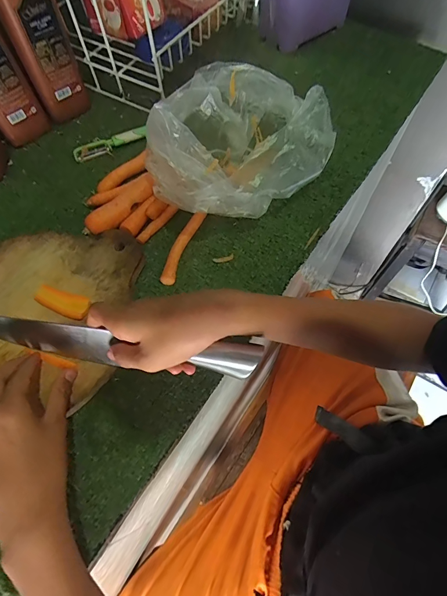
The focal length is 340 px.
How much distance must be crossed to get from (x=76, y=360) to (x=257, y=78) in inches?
16.08

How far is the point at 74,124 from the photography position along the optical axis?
56.3 centimetres

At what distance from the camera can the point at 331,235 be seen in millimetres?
1254

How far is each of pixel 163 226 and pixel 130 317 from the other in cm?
20.3

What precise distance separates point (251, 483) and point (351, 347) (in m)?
0.345

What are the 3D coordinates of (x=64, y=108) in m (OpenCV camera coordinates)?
(-0.254, -0.301, 0.548)

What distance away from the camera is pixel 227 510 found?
0.547 metres

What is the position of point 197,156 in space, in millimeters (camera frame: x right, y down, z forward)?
(-30, -159, 388)

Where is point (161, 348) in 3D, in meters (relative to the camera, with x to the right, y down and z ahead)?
(-0.050, 0.040, 0.277)

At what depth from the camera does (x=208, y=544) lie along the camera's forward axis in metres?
0.534

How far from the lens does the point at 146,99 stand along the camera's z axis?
0.577 metres

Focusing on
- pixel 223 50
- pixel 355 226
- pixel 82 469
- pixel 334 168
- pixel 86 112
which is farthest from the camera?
pixel 355 226

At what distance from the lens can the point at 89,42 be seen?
22.64 inches

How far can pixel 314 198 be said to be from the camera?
1.571 ft

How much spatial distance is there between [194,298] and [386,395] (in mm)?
394

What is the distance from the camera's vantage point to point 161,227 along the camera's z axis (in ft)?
1.501

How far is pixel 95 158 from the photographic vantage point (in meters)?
0.525

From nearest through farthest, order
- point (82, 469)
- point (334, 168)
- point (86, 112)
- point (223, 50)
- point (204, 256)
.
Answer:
point (82, 469) < point (204, 256) < point (334, 168) < point (86, 112) < point (223, 50)

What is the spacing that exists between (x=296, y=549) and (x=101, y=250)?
1.330ft

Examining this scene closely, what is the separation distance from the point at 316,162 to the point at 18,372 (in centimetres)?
40.5

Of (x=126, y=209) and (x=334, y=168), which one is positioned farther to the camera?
(x=334, y=168)

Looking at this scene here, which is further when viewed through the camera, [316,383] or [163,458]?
[316,383]

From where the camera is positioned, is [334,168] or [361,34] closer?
[334,168]
